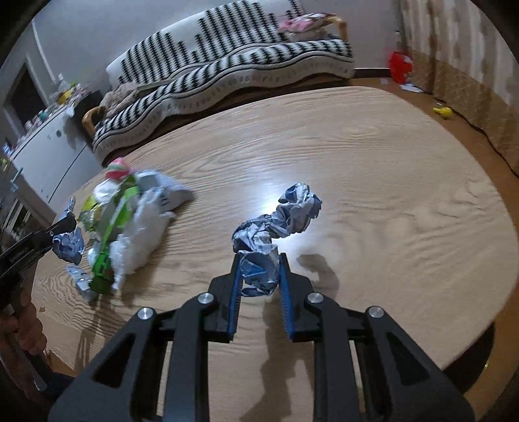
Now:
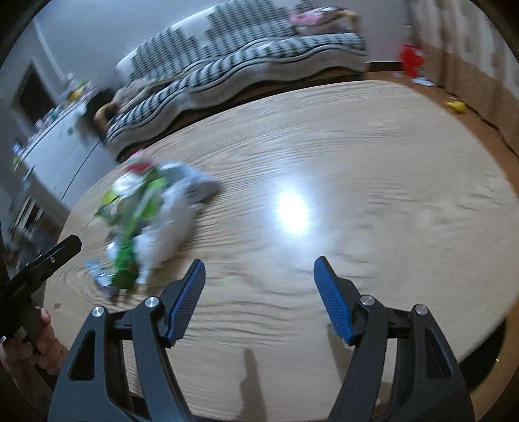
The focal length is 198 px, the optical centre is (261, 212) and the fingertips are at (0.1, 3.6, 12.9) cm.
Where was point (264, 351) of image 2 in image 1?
[230, 359]
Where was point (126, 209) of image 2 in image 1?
[103, 215]
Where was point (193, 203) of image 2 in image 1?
[165, 211]
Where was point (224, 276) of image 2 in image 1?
[190, 284]
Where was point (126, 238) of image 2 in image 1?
[104, 244]
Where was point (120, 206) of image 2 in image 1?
[98, 212]
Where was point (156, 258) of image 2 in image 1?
[130, 264]
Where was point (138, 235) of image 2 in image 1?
[113, 242]
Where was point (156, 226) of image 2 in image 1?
[129, 233]
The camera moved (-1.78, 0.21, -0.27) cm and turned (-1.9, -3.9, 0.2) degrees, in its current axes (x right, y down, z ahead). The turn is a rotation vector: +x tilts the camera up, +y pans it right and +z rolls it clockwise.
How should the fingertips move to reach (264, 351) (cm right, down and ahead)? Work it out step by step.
Match in image 1: (230, 359)
Lens distortion: too large to triangulate
Depth ≈ 13.4 cm
Right of the camera ≈ 0.3 cm
Down from the camera ≈ 11.4 cm
Offset = (right, down, depth) - fingertips = (0.3, 11.4, 13.4) - (0.1, 3.6, 12.9) = (0.2, 7.8, 0.5) cm
Between the fingers? no
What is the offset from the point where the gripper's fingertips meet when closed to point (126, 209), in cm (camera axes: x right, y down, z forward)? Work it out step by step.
Match in image 1: (103, 215)
Lens distortion: too large to triangulate
Depth ≈ 22.3 cm
Right of the camera ≈ -18.3 cm
Down from the camera ≈ -0.4 cm
Offset = (right, down, depth) - fingertips = (-18.3, -0.4, 22.3) - (0.1, 3.6, 12.9) = (-18.4, -4.0, 9.4) cm
Between the fingers? no
